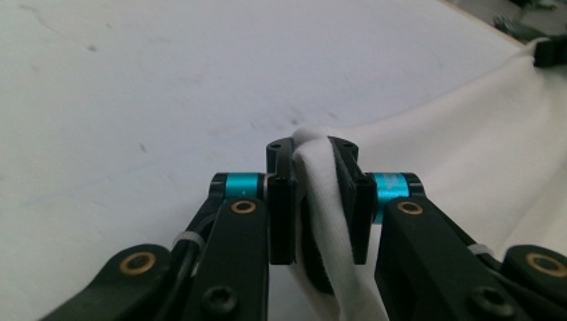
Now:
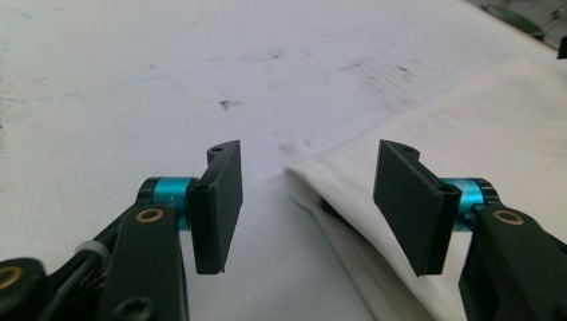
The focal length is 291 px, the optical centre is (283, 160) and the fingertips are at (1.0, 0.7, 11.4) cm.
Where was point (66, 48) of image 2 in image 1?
[38, 126]
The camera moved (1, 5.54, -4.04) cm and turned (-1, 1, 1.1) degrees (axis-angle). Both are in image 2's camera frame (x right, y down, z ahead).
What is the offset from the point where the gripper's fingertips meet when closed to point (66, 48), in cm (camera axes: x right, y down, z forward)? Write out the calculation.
In image 1: (38, 126)
Lens distortion: small
Without the rotation = (38, 126) rotated by (1, -1, -1.1) degrees = (28, 125)
Shift in y = 125 - 48 = 77 px
Pixels from centre = 125 - 160 = -35 px
Depth = (focal length · move down - pixels from centre · move ahead) / shift = (291 · 5.54 - (-35) · (-4.04)) / 77 = (1612.14 - 141.4) / 77 = 1470.74 / 77 = 19.1 cm
Right of the camera ≈ -14.4 cm
Down from the camera ≈ -7.4 cm
Offset = (right, down, depth) - fingertips = (-14.4, -7.4, 19.1) - (1.0, 0.7, 11.4) = (-15.4, -8.1, 7.7) cm
Between the fingers? no
